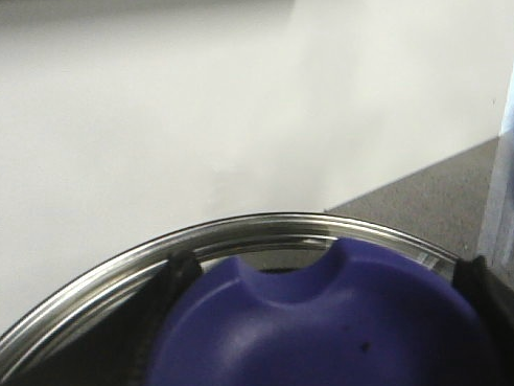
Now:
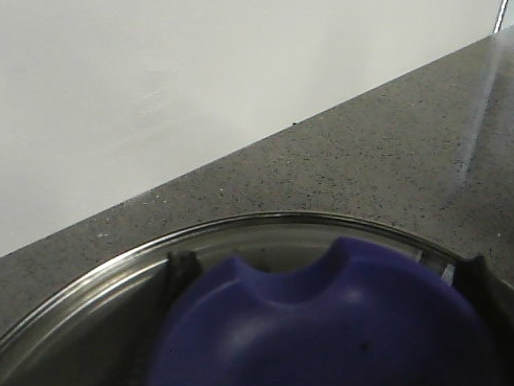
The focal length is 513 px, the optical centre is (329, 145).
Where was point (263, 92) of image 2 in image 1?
[302, 185]
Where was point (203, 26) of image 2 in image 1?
[257, 138]
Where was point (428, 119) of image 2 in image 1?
[441, 207]
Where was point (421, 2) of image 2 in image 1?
[433, 111]
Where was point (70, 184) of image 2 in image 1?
hidden
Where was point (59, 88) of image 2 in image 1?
[156, 185]
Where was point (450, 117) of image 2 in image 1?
[460, 206]
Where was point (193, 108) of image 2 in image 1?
[248, 198]
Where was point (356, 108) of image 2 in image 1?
[380, 197]
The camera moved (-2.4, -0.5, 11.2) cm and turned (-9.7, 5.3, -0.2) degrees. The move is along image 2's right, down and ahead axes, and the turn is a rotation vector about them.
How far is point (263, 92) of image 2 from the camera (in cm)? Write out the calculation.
Same point in image 1: (302, 185)
Lens distortion: small
Without the rotation = (302, 185) rotated by (9.7, -5.3, 0.2) degrees = (254, 98)
Shift in x = 254 - 263 = -9 px, too small to triangulate
Depth ≈ 44.6 cm
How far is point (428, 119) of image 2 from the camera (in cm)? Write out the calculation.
Same point in image 1: (441, 207)
Lens distortion: small
Without the rotation = (441, 207) rotated by (9.7, -5.3, 0.2) degrees = (391, 120)
Shift in x = 391 - 428 = -37 px
Pixels from centre = 391 - 329 = 62 px
Depth = (focal length · move right - pixels from centre · move ahead) / shift = (513 · (-2.4) - 62 · 11.2) / (-37) = (-1231.2 - 694.4) / (-37) = -1925.6 / (-37) = 52.0 cm
